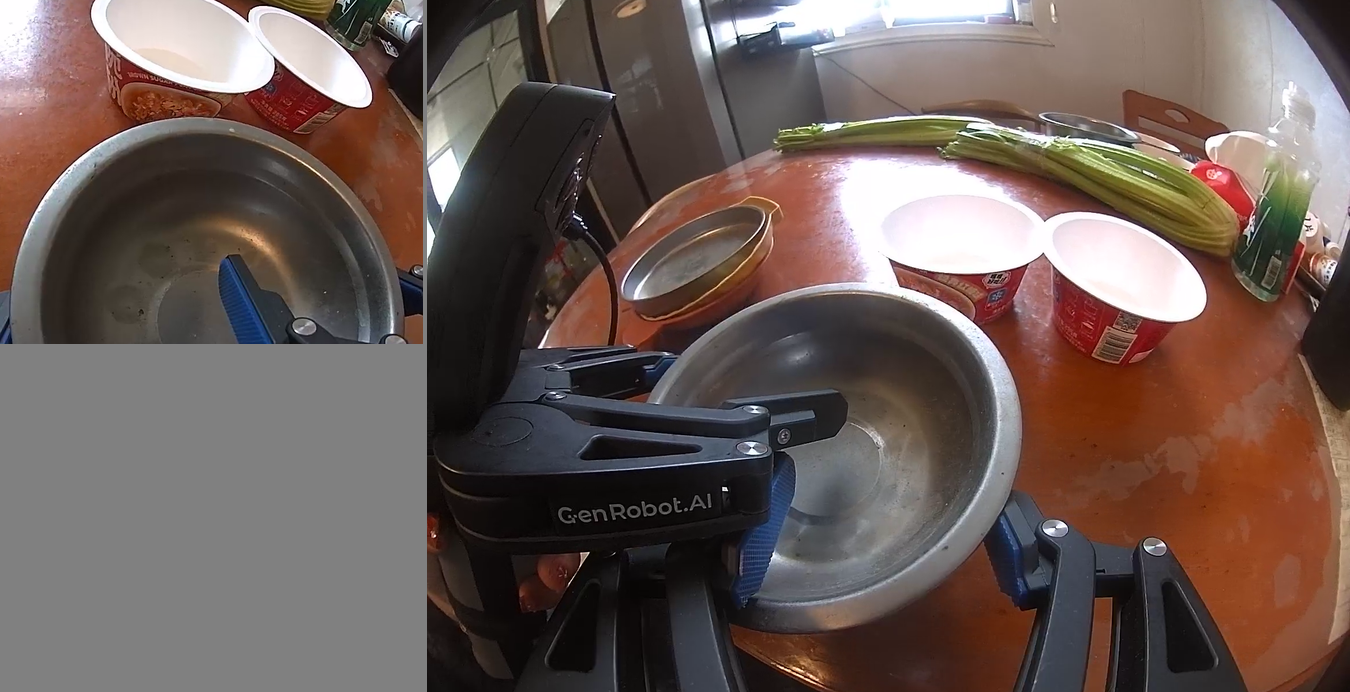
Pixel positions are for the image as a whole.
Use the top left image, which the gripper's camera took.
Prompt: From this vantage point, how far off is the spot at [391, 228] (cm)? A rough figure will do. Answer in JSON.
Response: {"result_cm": 24}

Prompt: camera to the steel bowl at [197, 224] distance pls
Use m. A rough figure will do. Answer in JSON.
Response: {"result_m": 0.14}

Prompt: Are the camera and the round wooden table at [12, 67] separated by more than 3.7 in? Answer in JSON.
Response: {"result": true}

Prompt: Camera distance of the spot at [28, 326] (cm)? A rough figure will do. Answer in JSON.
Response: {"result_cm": 7}

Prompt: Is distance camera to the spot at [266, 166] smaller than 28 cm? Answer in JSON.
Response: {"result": true}

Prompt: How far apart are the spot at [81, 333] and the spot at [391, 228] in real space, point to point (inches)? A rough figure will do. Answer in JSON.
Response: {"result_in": 9}

